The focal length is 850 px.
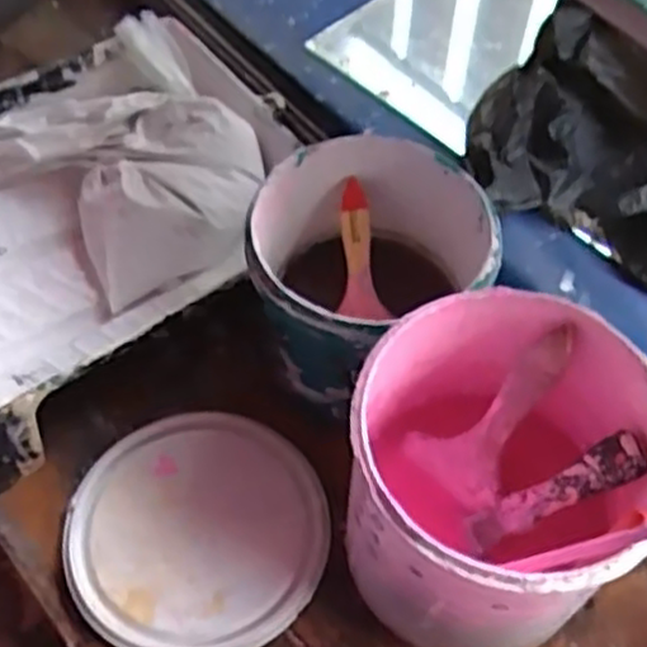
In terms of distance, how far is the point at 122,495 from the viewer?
0.621m

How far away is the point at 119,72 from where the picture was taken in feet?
2.650

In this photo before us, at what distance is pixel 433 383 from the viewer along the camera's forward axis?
0.581m

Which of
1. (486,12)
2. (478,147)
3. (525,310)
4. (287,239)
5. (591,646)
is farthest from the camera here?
(486,12)

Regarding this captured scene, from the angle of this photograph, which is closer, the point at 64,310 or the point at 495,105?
the point at 64,310

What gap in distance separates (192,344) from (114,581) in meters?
0.200

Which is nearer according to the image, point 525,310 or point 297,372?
point 525,310

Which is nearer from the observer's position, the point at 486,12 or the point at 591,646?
the point at 591,646

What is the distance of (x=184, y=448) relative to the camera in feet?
2.107

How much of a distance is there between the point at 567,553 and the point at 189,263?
391mm

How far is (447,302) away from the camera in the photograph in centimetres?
50.1

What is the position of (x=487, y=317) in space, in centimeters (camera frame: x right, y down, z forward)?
(10.1, -0.4, 52.0)

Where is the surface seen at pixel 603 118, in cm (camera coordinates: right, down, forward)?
(25.4, -18.6, 76.6)

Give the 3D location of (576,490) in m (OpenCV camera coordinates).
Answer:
(0.154, 0.102, 0.508)

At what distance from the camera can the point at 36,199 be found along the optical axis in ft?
2.479

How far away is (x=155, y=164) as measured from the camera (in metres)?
0.742

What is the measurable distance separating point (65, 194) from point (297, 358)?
0.291m

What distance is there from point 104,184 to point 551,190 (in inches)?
14.75

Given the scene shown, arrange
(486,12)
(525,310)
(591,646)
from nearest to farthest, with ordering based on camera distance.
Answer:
1. (525,310)
2. (591,646)
3. (486,12)

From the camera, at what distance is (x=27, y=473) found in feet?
2.071

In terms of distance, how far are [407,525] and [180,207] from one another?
0.367 m

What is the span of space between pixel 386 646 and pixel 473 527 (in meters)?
0.103

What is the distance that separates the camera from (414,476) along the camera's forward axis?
57.8cm
